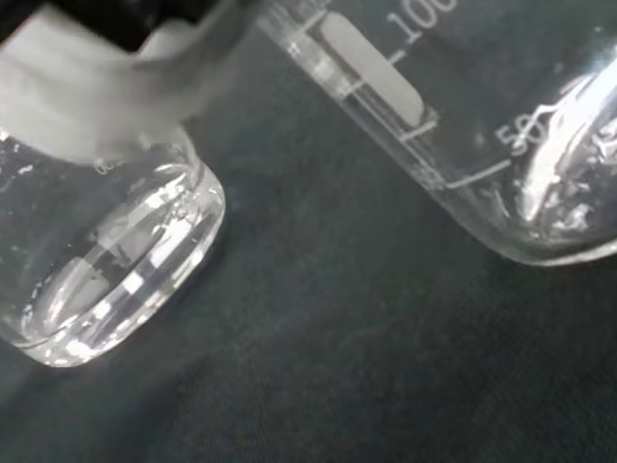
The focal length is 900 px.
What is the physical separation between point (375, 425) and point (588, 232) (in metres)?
0.040

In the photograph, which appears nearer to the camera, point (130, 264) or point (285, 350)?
point (285, 350)

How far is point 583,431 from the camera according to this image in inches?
3.89

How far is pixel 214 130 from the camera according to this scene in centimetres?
28.9

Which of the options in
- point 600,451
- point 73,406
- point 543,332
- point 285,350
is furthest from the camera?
point 73,406

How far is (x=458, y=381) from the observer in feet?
0.393

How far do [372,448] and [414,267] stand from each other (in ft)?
0.122

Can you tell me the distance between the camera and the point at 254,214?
0.704 ft

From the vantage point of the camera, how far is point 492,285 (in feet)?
0.428

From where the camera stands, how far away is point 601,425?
98 millimetres

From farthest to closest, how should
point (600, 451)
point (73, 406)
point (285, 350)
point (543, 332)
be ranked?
1. point (73, 406)
2. point (285, 350)
3. point (543, 332)
4. point (600, 451)

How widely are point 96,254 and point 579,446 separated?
5.65 inches

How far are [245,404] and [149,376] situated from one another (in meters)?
0.040

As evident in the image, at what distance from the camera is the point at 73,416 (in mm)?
197

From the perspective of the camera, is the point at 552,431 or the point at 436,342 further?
the point at 436,342

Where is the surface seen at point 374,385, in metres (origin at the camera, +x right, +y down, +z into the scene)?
(0.010, 0.023, 0.132)

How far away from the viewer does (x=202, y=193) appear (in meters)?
0.229

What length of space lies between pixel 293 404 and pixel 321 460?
0.017 m

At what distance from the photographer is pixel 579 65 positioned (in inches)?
4.76

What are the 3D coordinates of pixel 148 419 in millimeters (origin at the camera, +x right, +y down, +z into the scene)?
(-30, 36, 173)

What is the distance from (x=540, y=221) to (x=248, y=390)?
60 millimetres

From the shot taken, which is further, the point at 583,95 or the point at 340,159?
the point at 340,159

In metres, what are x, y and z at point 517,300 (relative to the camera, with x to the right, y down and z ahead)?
(0.029, 0.010, 0.124)
